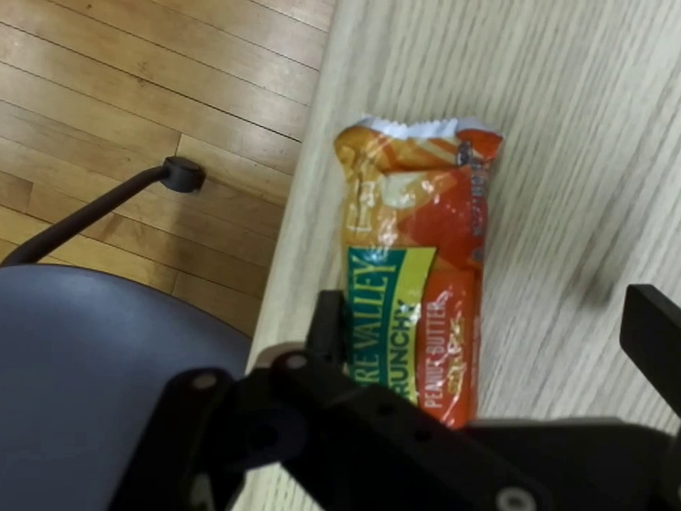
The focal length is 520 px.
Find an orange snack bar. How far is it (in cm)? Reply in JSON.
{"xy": [417, 234], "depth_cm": 14.7}
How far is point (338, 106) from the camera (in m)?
0.154
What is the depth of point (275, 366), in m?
0.110
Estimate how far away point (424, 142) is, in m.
0.145
